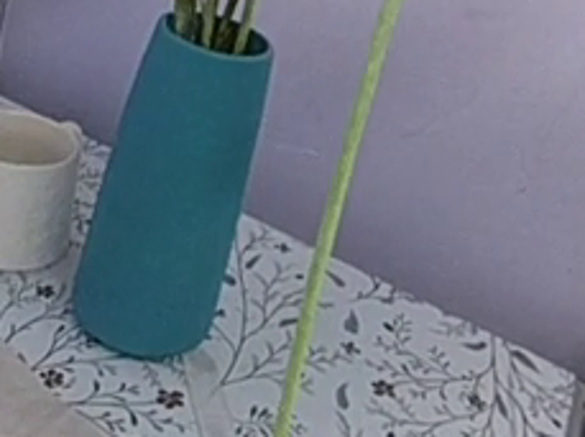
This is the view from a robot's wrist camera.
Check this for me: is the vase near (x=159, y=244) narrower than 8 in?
yes
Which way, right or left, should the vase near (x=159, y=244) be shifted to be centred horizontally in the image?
right
